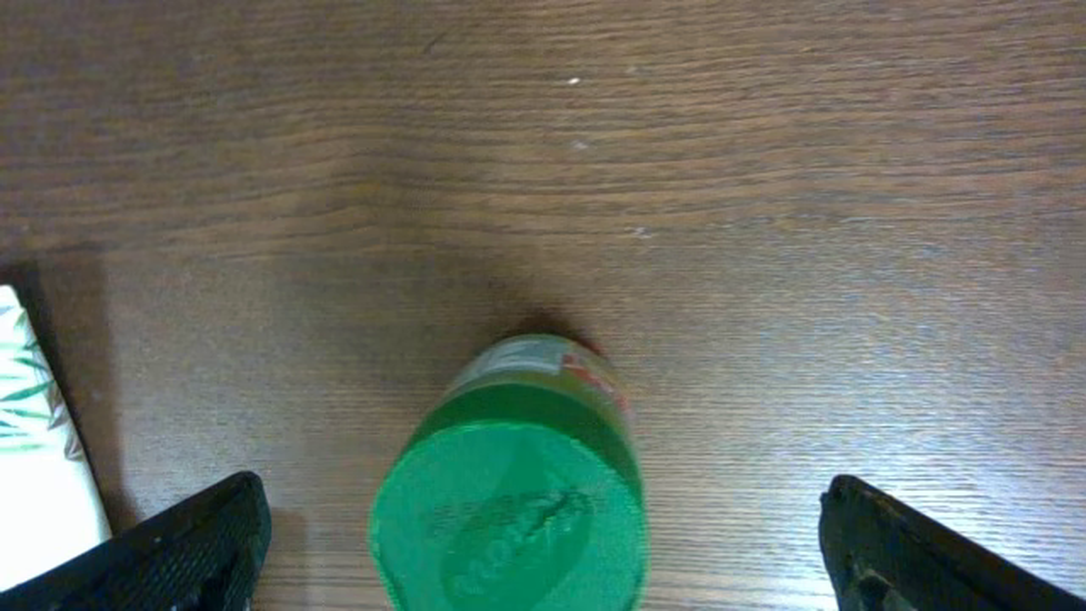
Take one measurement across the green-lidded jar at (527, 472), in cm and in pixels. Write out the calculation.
Actual size: about 5.7 cm
Edges: (391, 472), (638, 472)
Apparent size = 638 - 391 = 247 px
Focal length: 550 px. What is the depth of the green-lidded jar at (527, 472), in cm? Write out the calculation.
Distance from the camera = focal length * actual size / apparent size = 550 * 5.7 / 247 = 12.7 cm
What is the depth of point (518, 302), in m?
0.200
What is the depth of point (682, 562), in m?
0.211
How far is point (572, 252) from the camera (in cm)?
19.4
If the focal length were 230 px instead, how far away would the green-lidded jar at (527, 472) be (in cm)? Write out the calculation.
Distance from the camera = focal length * actual size / apparent size = 230 * 5.7 / 247 = 5.3 cm
